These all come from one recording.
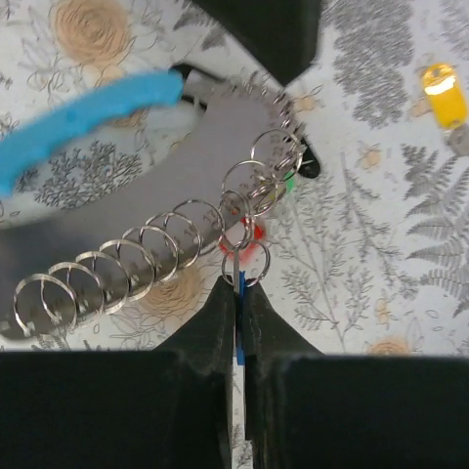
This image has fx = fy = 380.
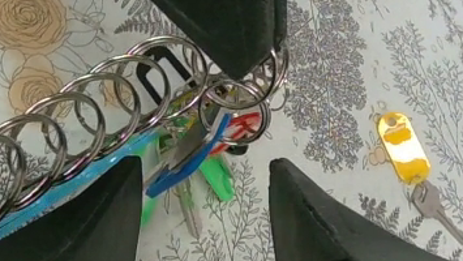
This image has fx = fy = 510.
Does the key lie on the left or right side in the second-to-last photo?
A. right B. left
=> A
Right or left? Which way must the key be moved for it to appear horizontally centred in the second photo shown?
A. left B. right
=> A
